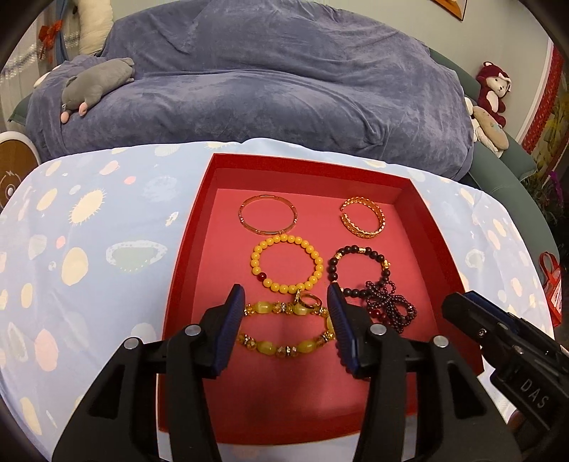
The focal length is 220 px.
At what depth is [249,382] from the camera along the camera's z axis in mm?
130

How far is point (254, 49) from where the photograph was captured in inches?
30.17

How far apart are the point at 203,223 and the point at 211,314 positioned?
121 mm

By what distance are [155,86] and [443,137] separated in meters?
1.29

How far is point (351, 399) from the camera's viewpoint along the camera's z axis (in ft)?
0.42

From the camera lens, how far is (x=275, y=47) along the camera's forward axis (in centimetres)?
77.0

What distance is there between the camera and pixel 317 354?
0.495ft

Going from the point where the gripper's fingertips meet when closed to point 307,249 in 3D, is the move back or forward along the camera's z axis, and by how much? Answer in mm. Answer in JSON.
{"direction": "forward", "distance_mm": 78}

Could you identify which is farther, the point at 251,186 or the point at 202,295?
the point at 251,186

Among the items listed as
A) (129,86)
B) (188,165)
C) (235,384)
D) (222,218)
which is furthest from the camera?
(129,86)

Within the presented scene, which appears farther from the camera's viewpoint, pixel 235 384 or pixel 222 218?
pixel 222 218

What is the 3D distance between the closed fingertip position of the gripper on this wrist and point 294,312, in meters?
0.05

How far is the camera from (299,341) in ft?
0.51

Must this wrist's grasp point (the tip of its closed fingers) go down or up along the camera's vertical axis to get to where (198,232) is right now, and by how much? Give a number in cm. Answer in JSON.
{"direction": "up", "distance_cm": 3.3}

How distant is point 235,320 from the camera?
0.10 m

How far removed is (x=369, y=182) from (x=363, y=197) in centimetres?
2.4

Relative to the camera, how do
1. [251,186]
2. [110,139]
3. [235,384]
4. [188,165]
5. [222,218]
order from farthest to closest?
1. [110,139]
2. [188,165]
3. [251,186]
4. [222,218]
5. [235,384]

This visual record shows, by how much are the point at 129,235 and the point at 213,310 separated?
167mm

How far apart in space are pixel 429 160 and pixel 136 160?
1028mm

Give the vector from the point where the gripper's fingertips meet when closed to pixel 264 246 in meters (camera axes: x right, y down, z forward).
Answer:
(-0.019, -0.020, 0.073)

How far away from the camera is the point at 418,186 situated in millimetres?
328

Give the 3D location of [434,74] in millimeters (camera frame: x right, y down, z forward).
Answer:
(856, -904, 788)

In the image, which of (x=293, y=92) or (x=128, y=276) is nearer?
(x=128, y=276)

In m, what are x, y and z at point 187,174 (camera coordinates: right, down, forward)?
(-0.126, -0.074, 0.259)

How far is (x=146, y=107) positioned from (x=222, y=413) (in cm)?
84.6

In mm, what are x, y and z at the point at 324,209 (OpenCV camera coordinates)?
(46, -25, 250)

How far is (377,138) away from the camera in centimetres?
71.3
